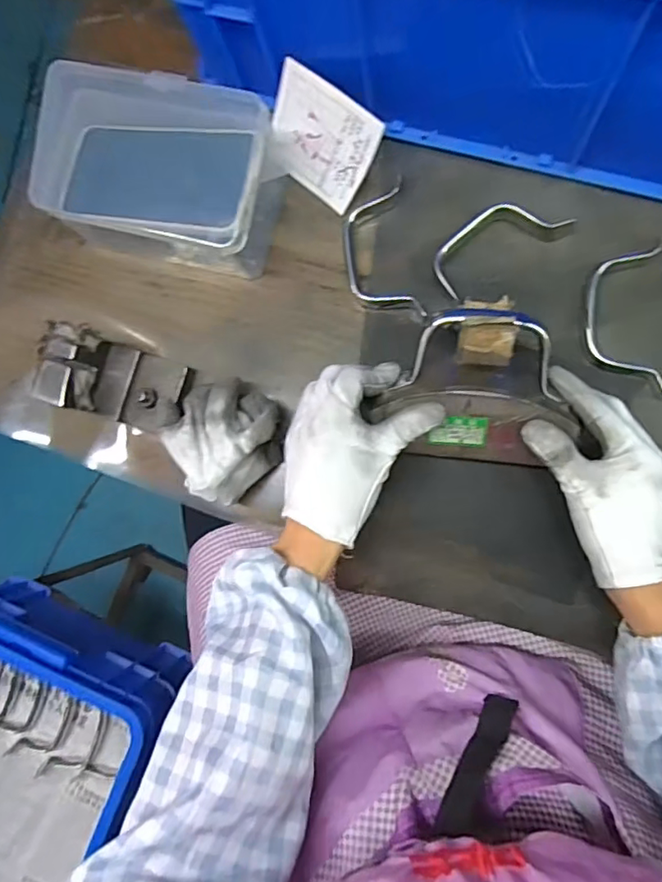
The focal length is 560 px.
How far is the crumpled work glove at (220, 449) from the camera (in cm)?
44.3
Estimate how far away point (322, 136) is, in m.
0.46
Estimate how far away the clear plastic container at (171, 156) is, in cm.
45.4
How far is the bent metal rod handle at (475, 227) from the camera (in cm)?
44.5
